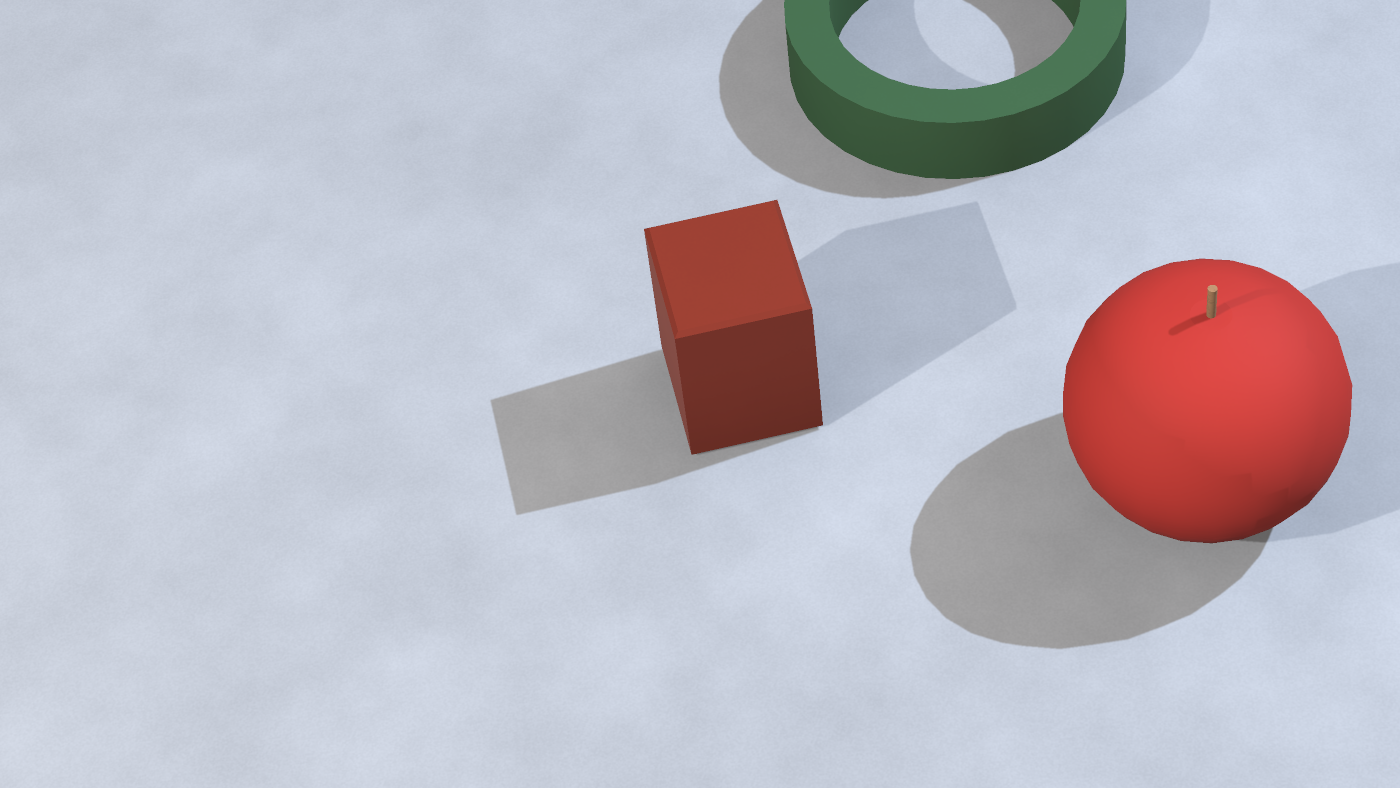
The point at [1150, 341] is how far from the block near [735, 326] in cm?
11.2cm
The point at [1226, 443] is how far from the point at [1147, 191] in cm?
15.1cm
The point at [784, 771] is how far from the point at [484, 581] in cm?
10.4cm
The point at [939, 208] is how far from the point at [299, 517] in cm?
21.0cm
What is the distance between the camera and the block near [735, 326] in cm?
85.3cm
Guess how far the point at [939, 208] is from the lens. I need it in cm.
94.2cm
Estimate how far from the lens the point at [299, 517] is. I need it in cm.
89.0cm
